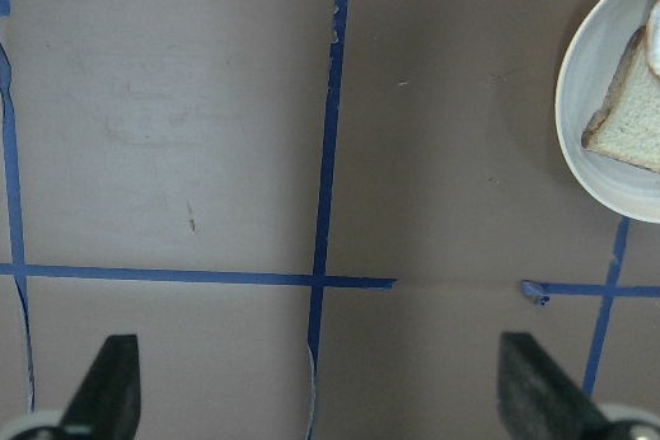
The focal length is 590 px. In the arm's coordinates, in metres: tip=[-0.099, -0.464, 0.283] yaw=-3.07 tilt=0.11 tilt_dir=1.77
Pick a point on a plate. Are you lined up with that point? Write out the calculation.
Plate: at (636, 192)
Going straight down, the gripper lands at: (280, 127)
Gap right in the image ~ 0.270 m
Gap up in the image ~ -0.055 m
Image right, in the arm's axes = (cos(yaw), sin(yaw)) = (cos(-3.07), sin(-3.07)) = (-0.997, -0.072)
Image up, in the arm's axes = (-sin(yaw), cos(yaw)) = (0.072, -0.997)
Move = gap right * image right + gap up * image up = 0.270 * (-0.997, -0.072) + (-0.055) * (0.072, -0.997) = (-0.273, 0.035) m
Target = tip + move = (-0.099, -0.464) + (-0.273, 0.035) = (-0.372, -0.429) m
Distance to move = sqrt((-0.273)**2 + 0.035**2) = 0.275 m
Lined up (within 0.02 m)? 0.275 >= 0.02, so no
